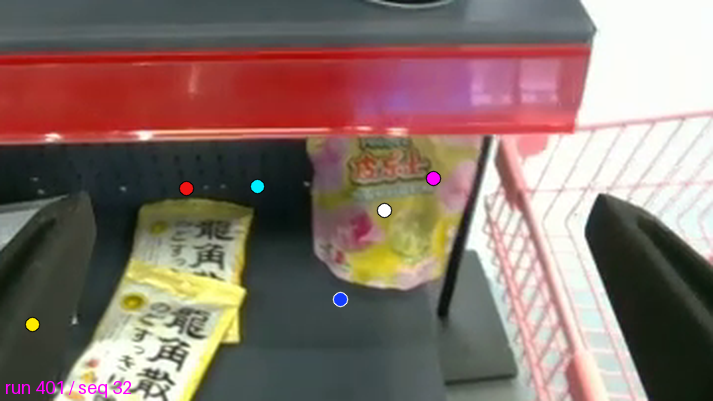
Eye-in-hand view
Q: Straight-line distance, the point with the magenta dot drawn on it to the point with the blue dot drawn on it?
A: Roughly 164 mm.
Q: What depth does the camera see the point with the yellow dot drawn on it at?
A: 85 mm.
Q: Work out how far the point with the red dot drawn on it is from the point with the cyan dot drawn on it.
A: approx 83 mm
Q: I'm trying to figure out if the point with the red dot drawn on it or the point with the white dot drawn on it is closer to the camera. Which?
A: The point with the white dot drawn on it is the nearer one.
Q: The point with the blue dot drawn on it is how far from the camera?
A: It's about 700 mm away.
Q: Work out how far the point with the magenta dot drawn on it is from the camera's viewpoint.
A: Estimated at 654 mm.
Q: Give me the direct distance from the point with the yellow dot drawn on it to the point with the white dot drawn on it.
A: Roughly 563 mm in a straight line.
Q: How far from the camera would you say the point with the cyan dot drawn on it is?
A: That's 747 mm.
